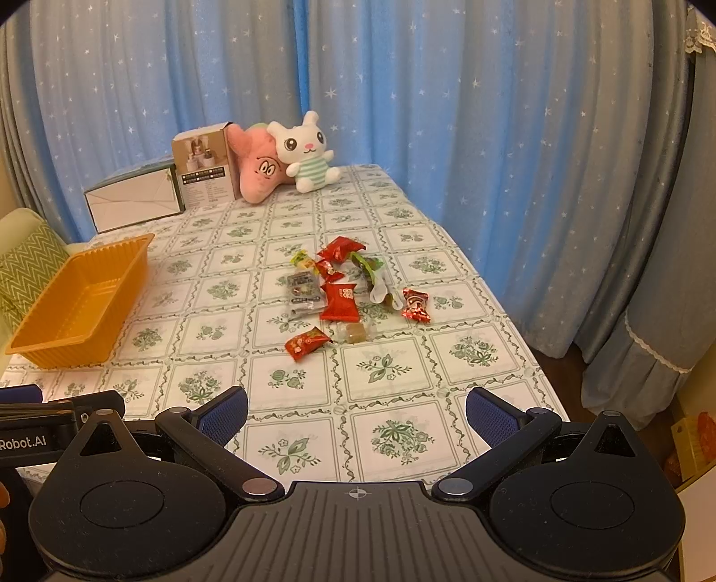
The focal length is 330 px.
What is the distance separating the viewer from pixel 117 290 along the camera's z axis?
0.369 meters

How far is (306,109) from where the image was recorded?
805mm

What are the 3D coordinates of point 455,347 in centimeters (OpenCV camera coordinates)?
(11.1, 4.1, 36.2)

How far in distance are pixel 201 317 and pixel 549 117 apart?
104.6 centimetres

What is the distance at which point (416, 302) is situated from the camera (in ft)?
1.302

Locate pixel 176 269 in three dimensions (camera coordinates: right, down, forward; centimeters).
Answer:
(-31.1, -7.1, 51.9)

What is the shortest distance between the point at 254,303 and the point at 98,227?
24.51 inches

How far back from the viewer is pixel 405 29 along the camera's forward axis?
670mm

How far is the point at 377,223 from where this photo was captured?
593 mm

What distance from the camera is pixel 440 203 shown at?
1.015 metres

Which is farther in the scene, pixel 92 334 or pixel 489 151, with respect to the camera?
pixel 489 151

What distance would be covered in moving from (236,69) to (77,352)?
0.879 m

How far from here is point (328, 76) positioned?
730 mm

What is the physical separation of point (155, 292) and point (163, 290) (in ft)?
0.046

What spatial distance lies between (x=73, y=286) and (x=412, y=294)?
1.962 ft

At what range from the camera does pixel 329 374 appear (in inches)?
13.51

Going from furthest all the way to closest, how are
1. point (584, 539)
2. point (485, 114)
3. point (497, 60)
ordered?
point (485, 114)
point (497, 60)
point (584, 539)

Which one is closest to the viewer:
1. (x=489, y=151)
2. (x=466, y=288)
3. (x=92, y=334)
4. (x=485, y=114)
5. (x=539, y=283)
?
(x=92, y=334)

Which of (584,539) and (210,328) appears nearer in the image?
(584,539)

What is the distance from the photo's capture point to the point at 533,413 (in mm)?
85

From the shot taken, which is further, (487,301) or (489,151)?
(489,151)

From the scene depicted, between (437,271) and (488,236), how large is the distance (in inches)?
26.09

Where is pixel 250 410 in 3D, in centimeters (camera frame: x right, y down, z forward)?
(-10.5, 9.9, 31.1)
